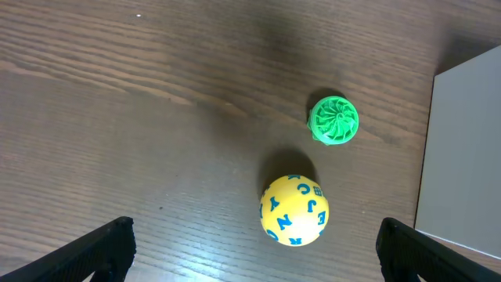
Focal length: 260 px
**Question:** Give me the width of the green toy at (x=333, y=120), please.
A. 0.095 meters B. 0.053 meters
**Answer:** B

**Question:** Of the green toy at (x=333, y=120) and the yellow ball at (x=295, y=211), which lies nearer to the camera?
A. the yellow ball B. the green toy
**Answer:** A

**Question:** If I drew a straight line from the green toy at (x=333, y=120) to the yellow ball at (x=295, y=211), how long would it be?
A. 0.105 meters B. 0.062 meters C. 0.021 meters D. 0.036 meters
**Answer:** A

